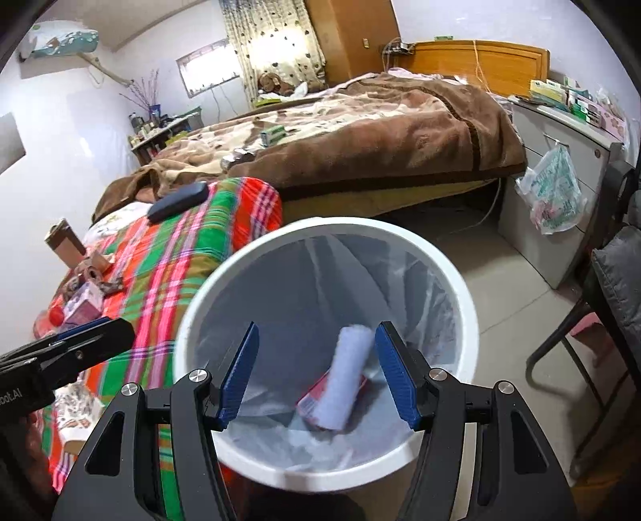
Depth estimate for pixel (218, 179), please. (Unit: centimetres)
The depth is 66.3 centimetres.

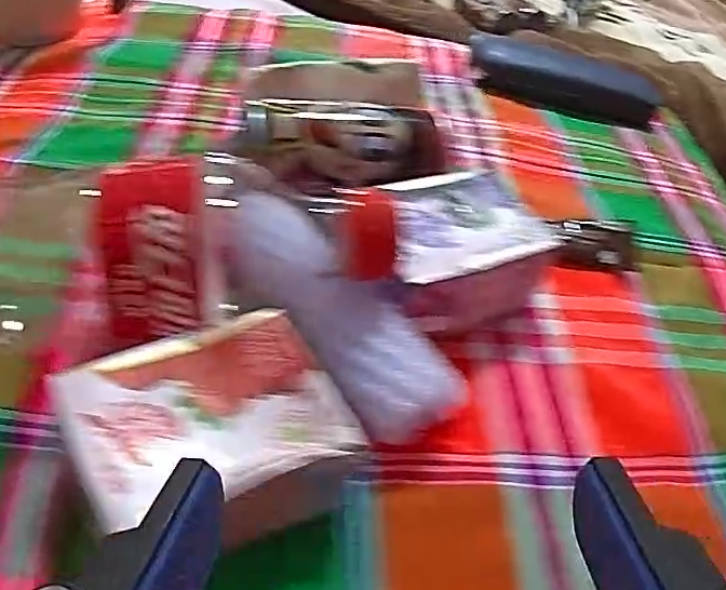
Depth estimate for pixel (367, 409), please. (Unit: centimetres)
The depth is 19.5 centimetres.

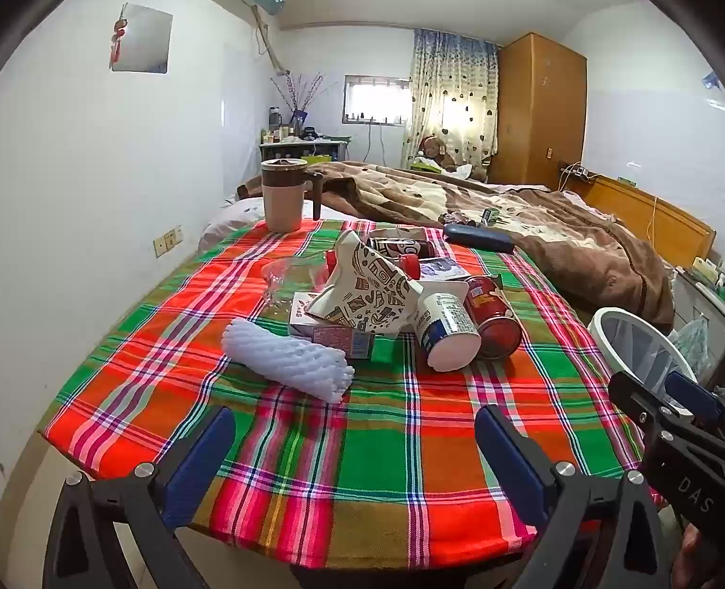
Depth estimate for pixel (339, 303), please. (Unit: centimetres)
The depth is 24.0 centimetres.

